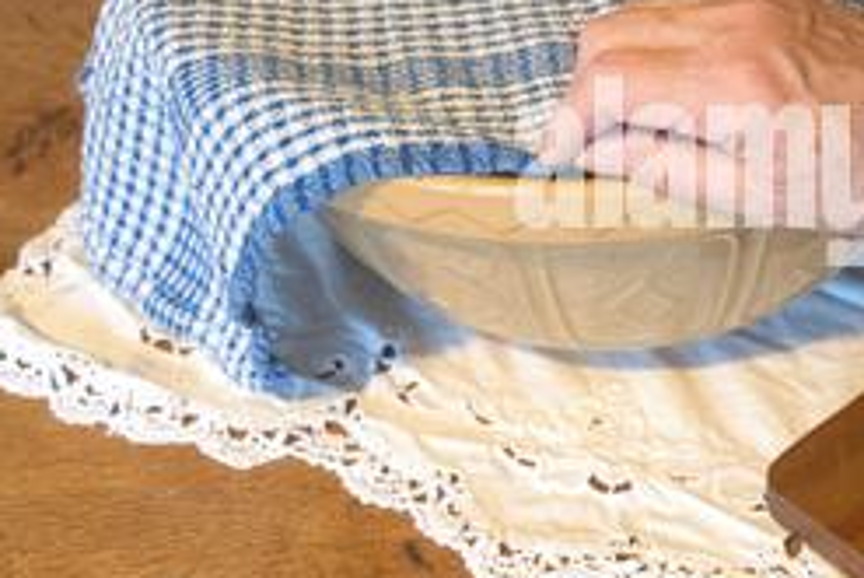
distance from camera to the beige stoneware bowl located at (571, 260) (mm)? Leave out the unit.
797
